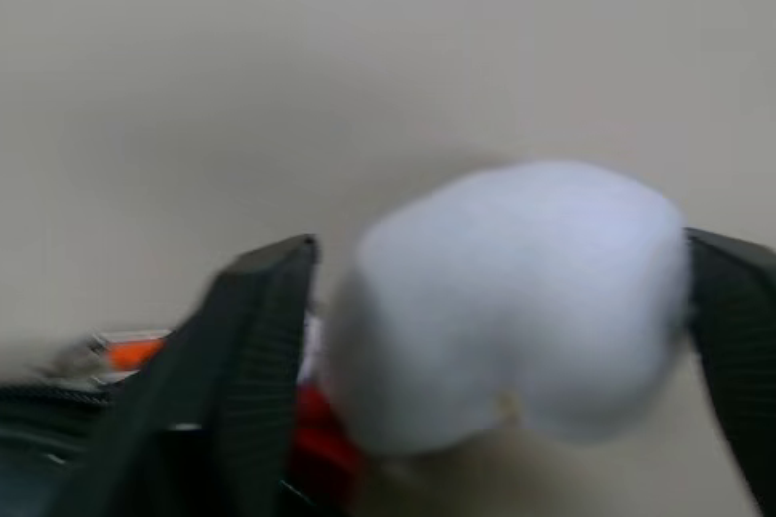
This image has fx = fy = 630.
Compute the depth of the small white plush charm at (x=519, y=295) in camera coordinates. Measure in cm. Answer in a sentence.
The z-distance from the camera to the small white plush charm at (x=519, y=295) is 8.6 cm.
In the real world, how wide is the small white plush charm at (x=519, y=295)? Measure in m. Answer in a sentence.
Edge to edge, the small white plush charm at (x=519, y=295) spans 0.038 m.
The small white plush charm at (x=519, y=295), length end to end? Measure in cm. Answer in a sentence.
The longest visible dimension of the small white plush charm at (x=519, y=295) is 5.5 cm.
